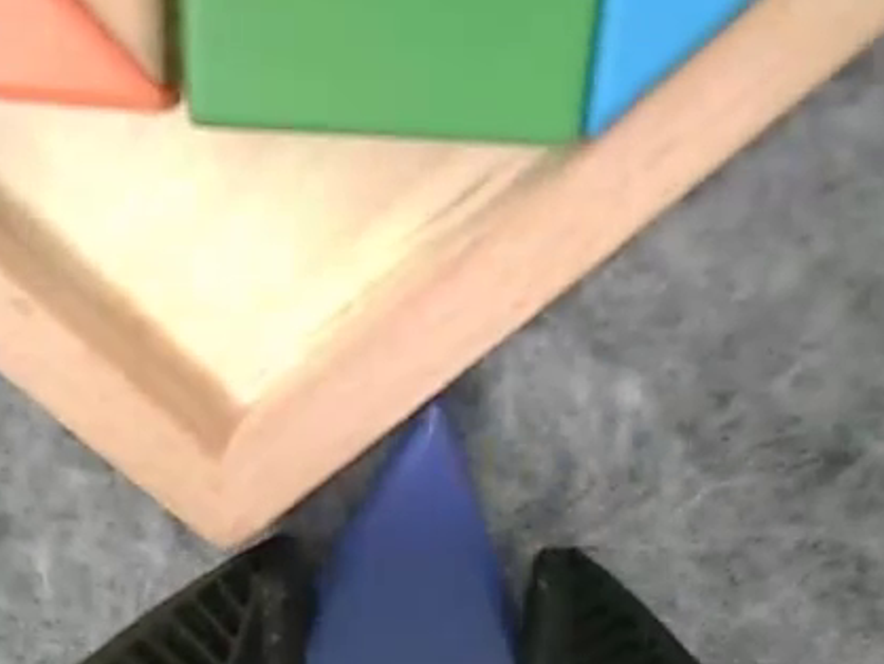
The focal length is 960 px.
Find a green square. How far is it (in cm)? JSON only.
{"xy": [364, 22], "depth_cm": 8.4}
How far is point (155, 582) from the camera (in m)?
0.128
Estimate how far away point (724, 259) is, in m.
0.106
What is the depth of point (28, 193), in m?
0.104
